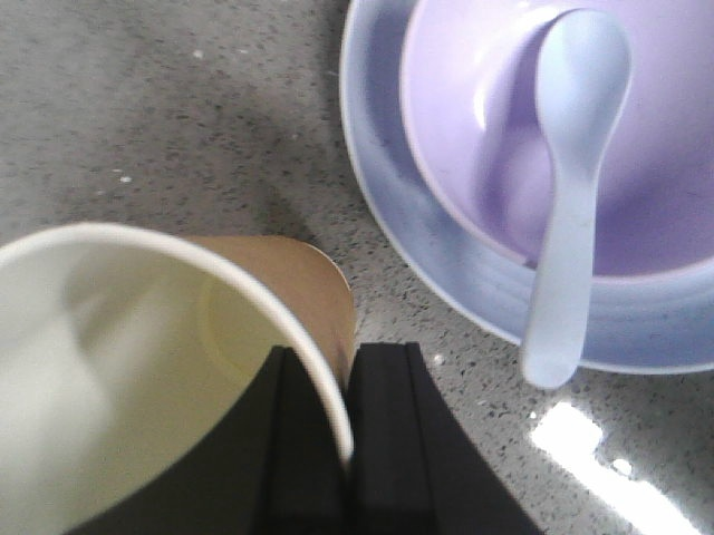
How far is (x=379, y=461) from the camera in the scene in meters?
0.077

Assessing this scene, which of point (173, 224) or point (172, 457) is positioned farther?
point (173, 224)

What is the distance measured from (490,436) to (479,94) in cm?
14.9

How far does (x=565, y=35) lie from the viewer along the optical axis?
22.8 centimetres

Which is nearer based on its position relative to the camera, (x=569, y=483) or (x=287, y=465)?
(x=287, y=465)

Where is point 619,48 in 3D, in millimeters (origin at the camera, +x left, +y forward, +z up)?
(-111, 225, 80)

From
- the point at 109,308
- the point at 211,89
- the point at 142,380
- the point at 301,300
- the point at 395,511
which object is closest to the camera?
the point at 395,511

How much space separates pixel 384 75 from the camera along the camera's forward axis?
219 mm

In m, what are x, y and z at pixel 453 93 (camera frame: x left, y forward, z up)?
(-0.044, 0.224, 0.061)

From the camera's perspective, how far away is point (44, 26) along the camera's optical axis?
27.7cm

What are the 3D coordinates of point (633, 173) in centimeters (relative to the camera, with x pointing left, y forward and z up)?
(-11.4, 22.1, 2.8)

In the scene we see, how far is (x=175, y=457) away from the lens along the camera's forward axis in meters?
0.157

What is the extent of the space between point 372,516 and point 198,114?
23.1 centimetres

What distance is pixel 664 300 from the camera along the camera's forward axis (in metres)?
0.223

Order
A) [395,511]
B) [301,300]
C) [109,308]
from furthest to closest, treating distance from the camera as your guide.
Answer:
[109,308]
[301,300]
[395,511]

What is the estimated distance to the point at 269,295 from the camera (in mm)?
89

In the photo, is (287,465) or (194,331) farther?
(194,331)

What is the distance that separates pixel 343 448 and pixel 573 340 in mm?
112

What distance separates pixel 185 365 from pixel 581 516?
18.1 centimetres

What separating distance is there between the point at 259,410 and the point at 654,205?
6.95 inches

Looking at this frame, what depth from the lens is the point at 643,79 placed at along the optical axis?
0.223 meters

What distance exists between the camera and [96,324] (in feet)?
0.491

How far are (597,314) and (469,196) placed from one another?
71 millimetres
